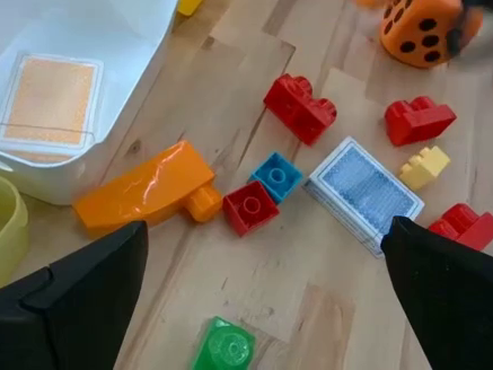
To reach the orange card located at 50,102, which way would the blue card located at 363,190 need to slide across the image, right or left? Answer in JSON.
Answer:
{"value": "left"}
As seen in the frame, should the blue card located at 363,190 be carried up or down to reach the orange card located at 50,102? Answer in JSON.
Answer:
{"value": "up"}
